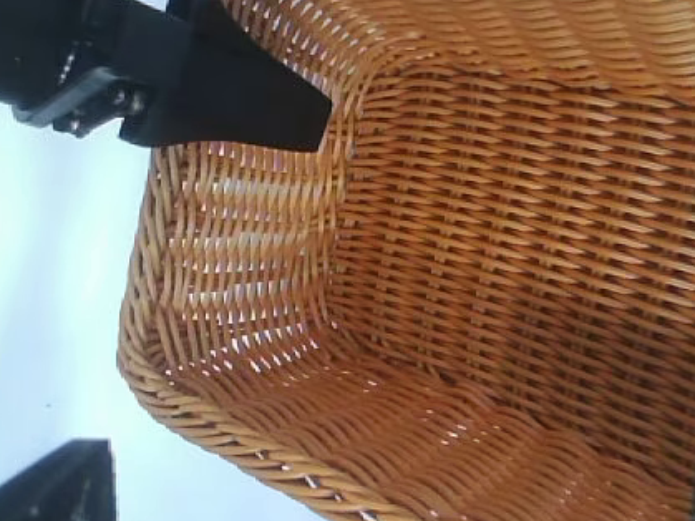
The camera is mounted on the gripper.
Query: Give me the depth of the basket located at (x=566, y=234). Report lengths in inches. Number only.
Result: 12
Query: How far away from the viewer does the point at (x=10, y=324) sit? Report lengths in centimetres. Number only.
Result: 54
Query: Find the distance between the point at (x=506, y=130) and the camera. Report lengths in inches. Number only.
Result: 12
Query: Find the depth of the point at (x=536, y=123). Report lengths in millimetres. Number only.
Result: 305
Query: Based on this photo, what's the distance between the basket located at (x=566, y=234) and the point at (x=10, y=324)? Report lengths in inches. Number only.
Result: 15
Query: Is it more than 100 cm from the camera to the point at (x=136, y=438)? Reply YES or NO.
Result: NO
